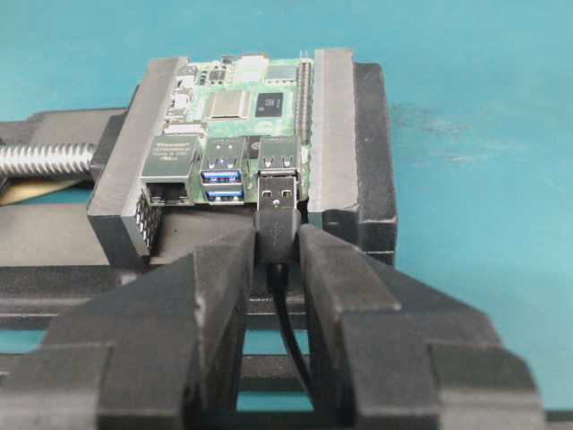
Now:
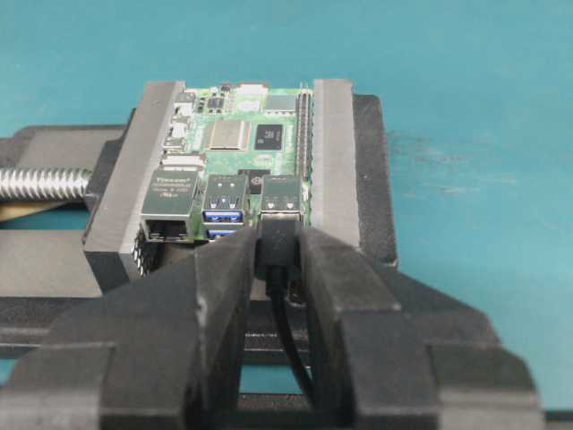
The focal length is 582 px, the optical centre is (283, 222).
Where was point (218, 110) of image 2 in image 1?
[220, 82]
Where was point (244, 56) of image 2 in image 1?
[251, 39]
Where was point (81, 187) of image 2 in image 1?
[87, 160]
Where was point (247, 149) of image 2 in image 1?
[248, 117]
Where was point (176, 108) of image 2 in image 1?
[179, 82]
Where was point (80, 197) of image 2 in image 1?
[86, 171]
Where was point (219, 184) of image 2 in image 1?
[218, 147]
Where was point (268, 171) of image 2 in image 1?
[267, 136]
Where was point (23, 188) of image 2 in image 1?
[32, 164]
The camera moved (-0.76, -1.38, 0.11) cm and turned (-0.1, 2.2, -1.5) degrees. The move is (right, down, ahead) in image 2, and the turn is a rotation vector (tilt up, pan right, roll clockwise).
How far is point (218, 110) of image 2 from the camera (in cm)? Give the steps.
Match in image 1: (220, 82)
Lens distortion: small
Corrected for the turn = (220, 82) rotated by (0.1, -2.2, 1.5) degrees = (201, 78)
Disparity in y = 78 - 110 = -32 px
Pixels from centre = 78 - 222 = -144 px
Depth = (focal length * move down - pixels from centre * move ahead) / disparity = (582 * (-1.38) - (-144) * 0.11) / (-32) = (-803.16 - (-15.84)) / (-32) = -787.32 / (-32) = 24.6 cm
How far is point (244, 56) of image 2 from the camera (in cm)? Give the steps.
Match in image 1: (251, 39)
Lens distortion: small
Corrected for the turn = (251, 39) rotated by (0.1, -2.2, 1.5) degrees = (233, 36)
Disparity in y = 36 - 56 = -20 px
Pixels from centre = 36 - 222 = -186 px
Depth = (focal length * move down - pixels from centre * move ahead) / disparity = (582 * (-1.38) - (-186) * 0.11) / (-20) = (-803.16 - (-20.46)) / (-20) = -782.7 / (-20) = 39.1 cm
